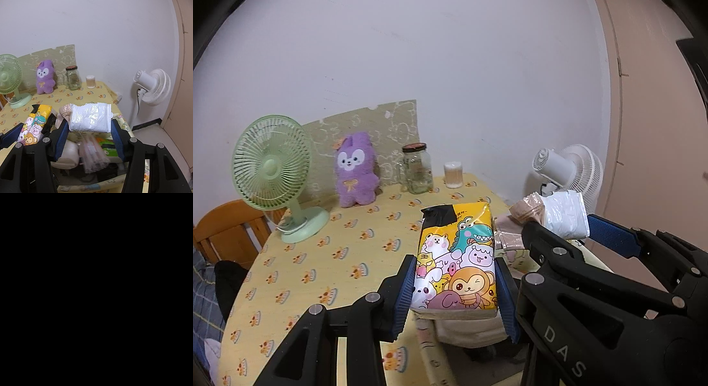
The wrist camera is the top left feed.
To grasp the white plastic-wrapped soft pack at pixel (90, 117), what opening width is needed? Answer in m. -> 0.035 meters
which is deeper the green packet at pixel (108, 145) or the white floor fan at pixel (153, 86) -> The white floor fan
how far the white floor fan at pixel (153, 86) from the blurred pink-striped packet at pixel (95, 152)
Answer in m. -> 0.618 meters
